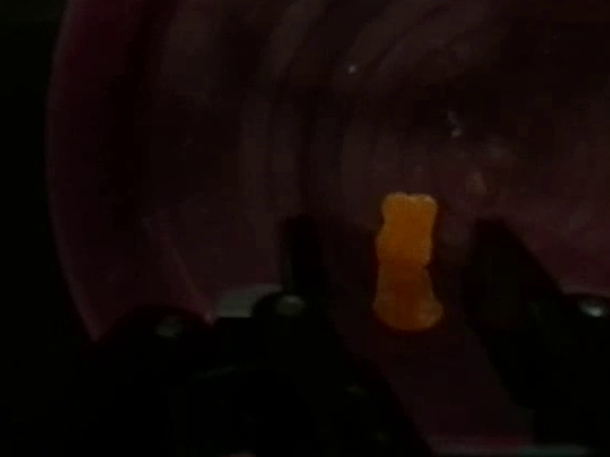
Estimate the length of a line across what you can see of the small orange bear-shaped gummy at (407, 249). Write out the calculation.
Real size ~ 3.0 cm
Opposite edges: (407, 194), (407, 332)
Size in pixels = 332 - 194 = 138 px
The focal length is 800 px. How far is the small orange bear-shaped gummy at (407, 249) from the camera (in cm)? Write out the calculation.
Depth = focal length * real size / size in pixels = 800 * 3.0 / 138 = 17.4 cm
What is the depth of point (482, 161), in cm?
16.7
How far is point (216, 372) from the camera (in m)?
0.118
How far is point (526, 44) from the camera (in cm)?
15.8
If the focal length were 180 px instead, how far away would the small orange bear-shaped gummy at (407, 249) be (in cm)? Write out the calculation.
Depth = focal length * real size / size in pixels = 180 * 3.0 / 138 = 3.9 cm
